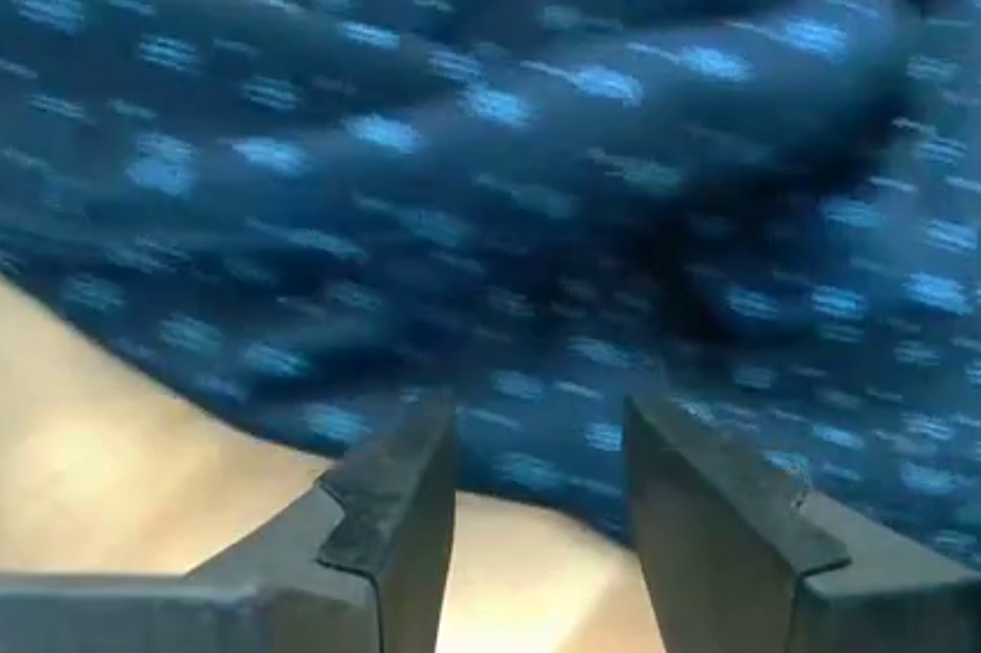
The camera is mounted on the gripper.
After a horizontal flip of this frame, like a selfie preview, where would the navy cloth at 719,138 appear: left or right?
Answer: left
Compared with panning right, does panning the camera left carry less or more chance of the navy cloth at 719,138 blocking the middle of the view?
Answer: less
